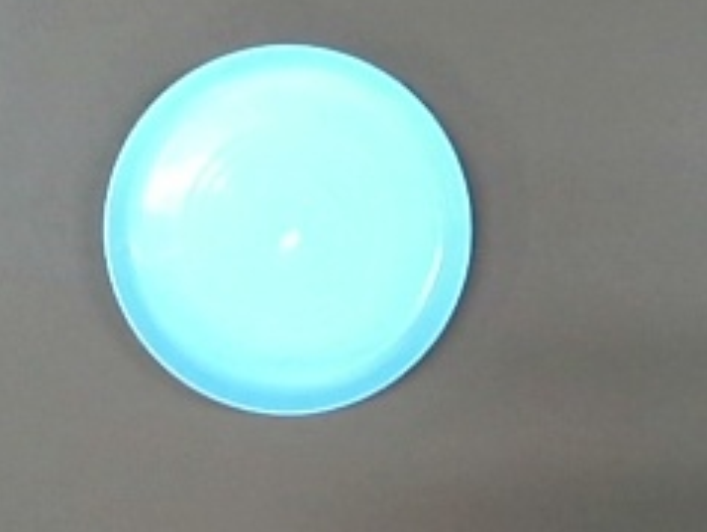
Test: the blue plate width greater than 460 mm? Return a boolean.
false
